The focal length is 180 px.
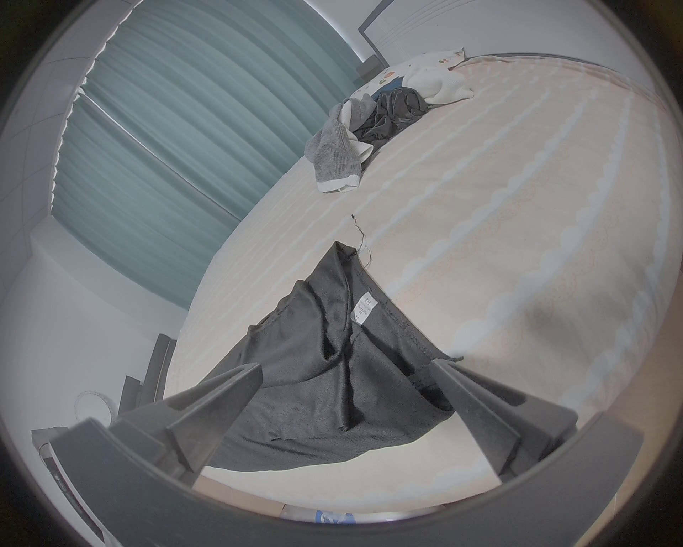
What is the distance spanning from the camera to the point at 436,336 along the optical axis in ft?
0.396

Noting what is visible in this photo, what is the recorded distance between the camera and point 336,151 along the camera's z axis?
324 mm

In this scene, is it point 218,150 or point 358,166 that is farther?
point 218,150

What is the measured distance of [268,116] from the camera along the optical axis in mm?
1082

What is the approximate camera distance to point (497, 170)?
5.79 inches

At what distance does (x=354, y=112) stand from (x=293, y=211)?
288mm

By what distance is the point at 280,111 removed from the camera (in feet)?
3.557

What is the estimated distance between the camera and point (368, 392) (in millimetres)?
119

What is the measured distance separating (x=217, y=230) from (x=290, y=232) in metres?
1.623

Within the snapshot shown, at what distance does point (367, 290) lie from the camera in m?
0.181

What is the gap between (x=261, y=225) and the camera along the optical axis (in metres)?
0.664

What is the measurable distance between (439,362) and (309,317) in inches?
5.84

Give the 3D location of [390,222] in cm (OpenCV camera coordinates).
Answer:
(5.9, -6.2, 21.6)

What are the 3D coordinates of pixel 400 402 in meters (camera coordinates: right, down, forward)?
(0.036, 0.079, 0.097)

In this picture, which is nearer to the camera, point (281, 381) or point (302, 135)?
point (281, 381)

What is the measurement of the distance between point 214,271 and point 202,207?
3.000ft

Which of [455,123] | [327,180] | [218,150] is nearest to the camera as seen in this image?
[455,123]

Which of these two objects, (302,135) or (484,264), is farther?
(302,135)

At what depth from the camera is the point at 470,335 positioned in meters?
0.106

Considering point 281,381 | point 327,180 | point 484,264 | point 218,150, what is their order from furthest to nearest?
point 218,150 > point 327,180 > point 281,381 > point 484,264

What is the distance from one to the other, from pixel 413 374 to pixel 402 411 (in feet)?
0.080

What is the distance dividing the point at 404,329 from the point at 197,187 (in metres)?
1.890

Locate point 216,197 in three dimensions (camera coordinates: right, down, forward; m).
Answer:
(-1.112, -0.678, 1.375)
